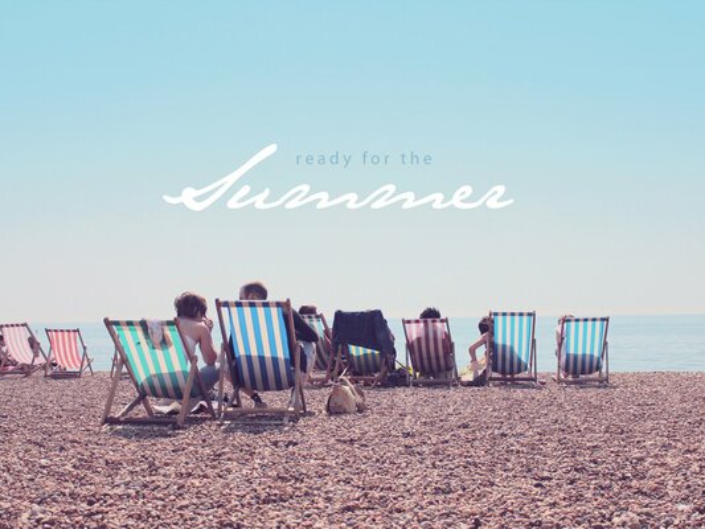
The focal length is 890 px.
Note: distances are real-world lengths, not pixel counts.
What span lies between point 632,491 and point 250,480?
1.82 m

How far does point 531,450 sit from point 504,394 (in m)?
4.25

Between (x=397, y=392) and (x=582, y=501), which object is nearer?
(x=582, y=501)

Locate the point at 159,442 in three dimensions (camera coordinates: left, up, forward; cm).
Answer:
(127, -117, 585)

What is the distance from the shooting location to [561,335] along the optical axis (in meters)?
11.3

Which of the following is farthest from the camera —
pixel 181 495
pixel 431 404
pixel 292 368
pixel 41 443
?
pixel 431 404

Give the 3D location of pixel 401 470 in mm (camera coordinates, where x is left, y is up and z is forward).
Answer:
(-257, -1079, 4679)

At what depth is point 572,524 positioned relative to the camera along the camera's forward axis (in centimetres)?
346

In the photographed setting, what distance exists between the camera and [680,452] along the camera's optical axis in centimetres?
501

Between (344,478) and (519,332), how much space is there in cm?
706

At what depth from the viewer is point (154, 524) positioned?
11.7ft

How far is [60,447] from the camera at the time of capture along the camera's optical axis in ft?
18.4

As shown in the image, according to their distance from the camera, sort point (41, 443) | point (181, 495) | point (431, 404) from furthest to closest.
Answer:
point (431, 404) > point (41, 443) > point (181, 495)

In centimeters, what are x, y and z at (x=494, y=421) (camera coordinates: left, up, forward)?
(-108, -119, 679)

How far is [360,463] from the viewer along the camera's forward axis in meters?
4.90

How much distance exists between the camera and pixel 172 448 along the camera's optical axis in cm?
553

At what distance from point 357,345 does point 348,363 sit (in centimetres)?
28

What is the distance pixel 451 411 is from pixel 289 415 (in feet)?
4.93

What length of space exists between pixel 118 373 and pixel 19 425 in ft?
3.01

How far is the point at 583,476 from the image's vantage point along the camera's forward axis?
4.38 meters

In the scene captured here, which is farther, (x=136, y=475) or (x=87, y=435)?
(x=87, y=435)

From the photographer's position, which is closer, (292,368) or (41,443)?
(41,443)

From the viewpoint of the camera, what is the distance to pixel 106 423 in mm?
6703
